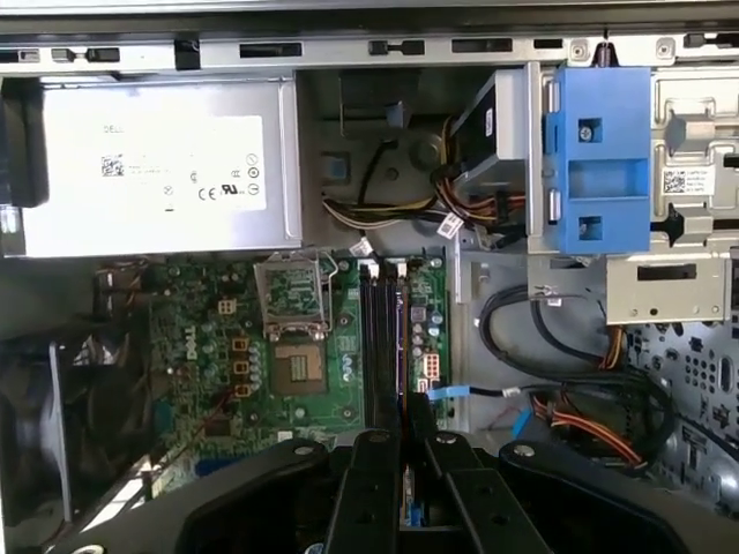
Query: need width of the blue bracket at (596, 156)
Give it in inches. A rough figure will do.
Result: Approximately 2 in
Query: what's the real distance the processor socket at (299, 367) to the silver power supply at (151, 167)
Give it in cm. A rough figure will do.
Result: Approximately 20 cm
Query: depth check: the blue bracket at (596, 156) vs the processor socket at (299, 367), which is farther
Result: The processor socket
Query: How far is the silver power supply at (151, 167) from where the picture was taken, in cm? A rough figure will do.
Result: Approximately 21 cm
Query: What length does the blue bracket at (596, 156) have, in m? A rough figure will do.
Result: Approximately 0.08 m
